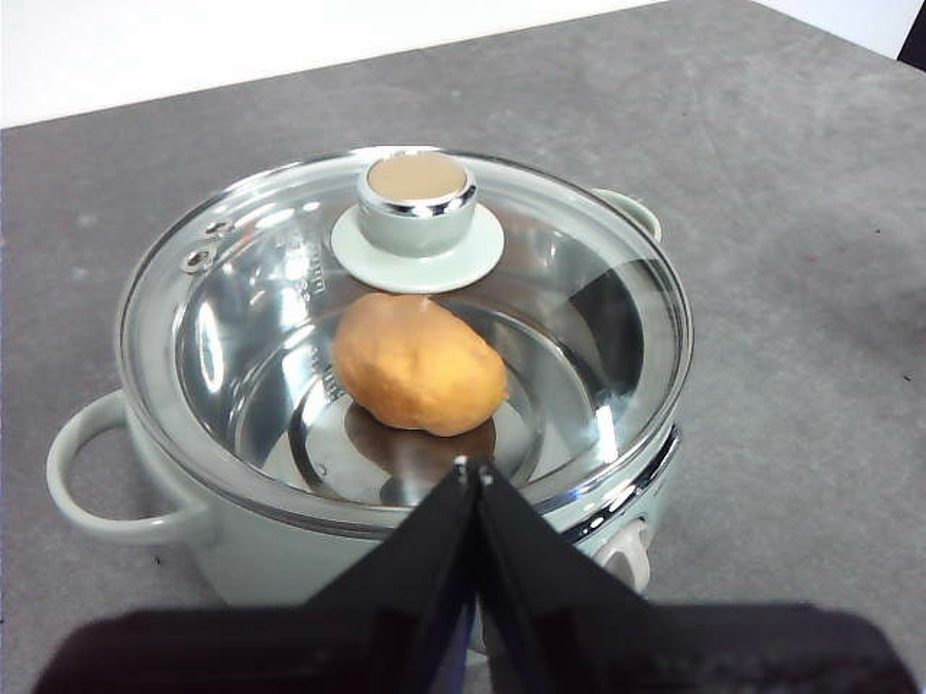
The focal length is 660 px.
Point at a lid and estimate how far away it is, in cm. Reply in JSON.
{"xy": [236, 302], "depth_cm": 32.8}
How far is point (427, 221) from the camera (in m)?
0.243
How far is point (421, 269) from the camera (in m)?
0.252
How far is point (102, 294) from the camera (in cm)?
48.5
